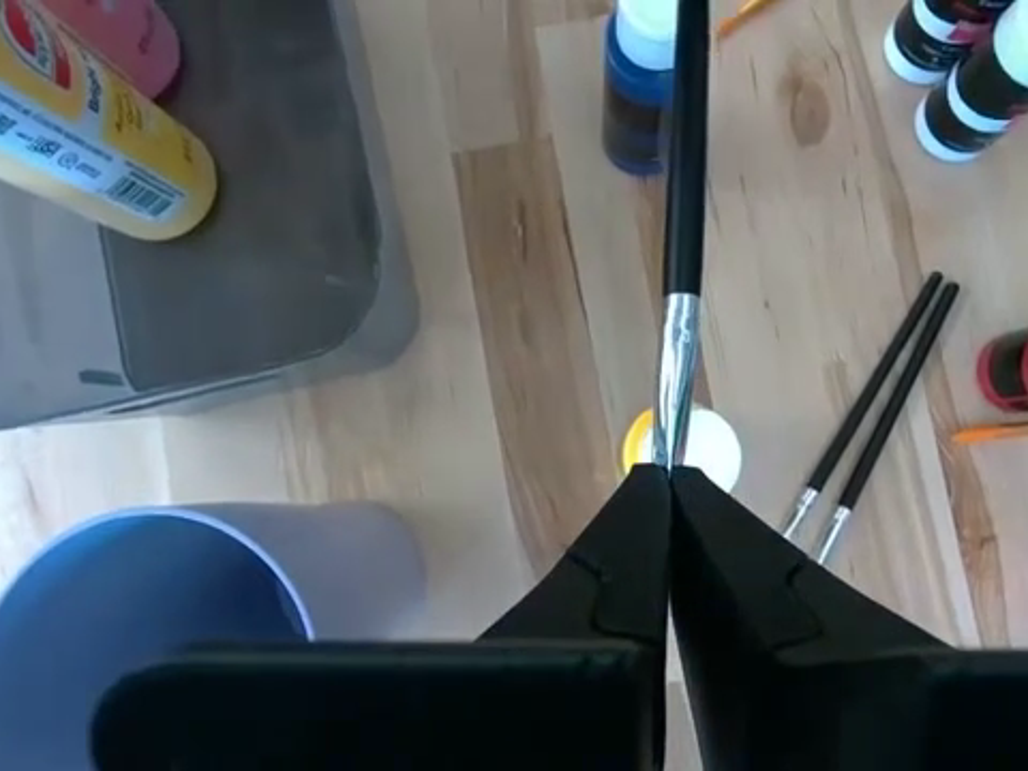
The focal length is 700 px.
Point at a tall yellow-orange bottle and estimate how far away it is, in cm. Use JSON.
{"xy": [31, 114], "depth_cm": 19.5}
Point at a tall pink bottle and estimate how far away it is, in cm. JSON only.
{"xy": [125, 31], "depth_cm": 25.7}
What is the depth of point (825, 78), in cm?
29.9
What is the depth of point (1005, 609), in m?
0.278
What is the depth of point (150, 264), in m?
0.287
